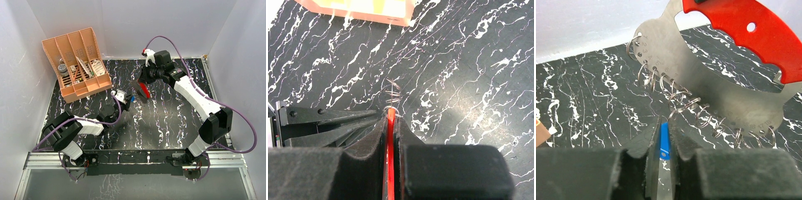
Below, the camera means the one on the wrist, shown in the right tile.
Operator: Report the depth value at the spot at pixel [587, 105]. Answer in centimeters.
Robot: 35.5
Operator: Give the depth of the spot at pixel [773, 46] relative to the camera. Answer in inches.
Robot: 4.6
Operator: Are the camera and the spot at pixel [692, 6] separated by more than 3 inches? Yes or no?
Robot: Yes.
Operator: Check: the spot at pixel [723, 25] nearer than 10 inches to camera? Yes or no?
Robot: Yes.
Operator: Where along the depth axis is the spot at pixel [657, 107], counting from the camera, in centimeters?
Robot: 36.2
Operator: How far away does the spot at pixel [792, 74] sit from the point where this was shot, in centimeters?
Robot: 12.0
